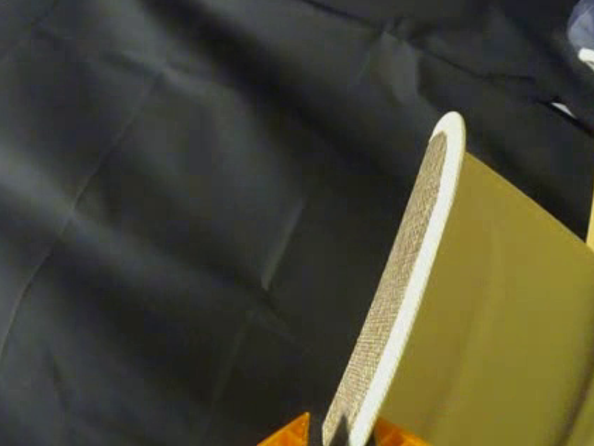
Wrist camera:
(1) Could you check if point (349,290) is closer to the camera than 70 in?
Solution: Yes.
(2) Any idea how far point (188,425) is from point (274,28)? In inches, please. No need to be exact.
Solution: About 34 in.
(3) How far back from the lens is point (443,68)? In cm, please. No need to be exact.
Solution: About 84 cm.
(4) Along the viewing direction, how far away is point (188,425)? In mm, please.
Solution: About 653 mm.
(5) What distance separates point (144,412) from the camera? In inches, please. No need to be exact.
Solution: About 26 in.
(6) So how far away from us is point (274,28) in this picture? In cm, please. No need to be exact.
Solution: About 90 cm.
